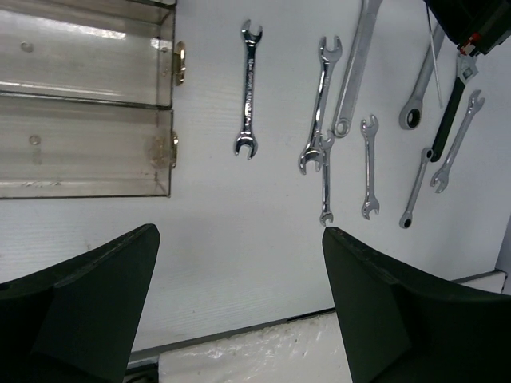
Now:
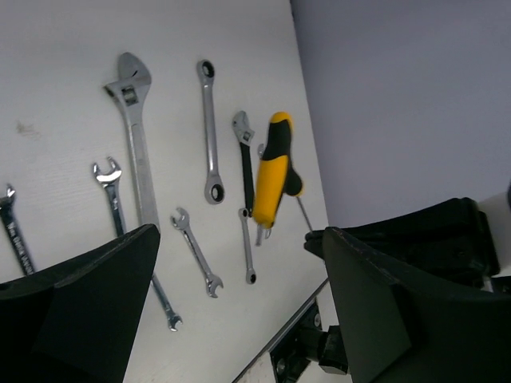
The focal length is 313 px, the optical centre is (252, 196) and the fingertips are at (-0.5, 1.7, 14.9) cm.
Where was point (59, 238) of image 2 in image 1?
[275, 90]
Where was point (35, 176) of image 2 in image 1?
[278, 28]
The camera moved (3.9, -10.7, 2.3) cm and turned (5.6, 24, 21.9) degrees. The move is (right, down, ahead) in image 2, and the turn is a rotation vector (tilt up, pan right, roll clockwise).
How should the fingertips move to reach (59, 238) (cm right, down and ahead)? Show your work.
Same point in image 1: (275, 90)
Lens distortion: small
With the camera's turn undone = (275, 90) rotated by (-5.6, -24, -21.9) degrees = (105, 140)
Shift in y = 140 − 238 = -98 px
Pixels from centre = 140 − 196 = -56 px
Depth = (focal length × move down − pixels from centre × move ahead) / shift = (313 × (-10.7) − (-56) × 2.3) / (-98) = (-3349.1 − (-128.8)) / (-98) = -3220.3 / (-98) = 32.9 cm
Right of the camera ≈ -20.5 cm
Down from the camera ≈ 4.5 cm
From the fingertips = (right, down, depth) − fingertips = (-20.5, 4.5, 32.9) − (-0.5, 1.7, 14.9) = (-20.0, 2.8, 18.0) cm
Between the fingers? no
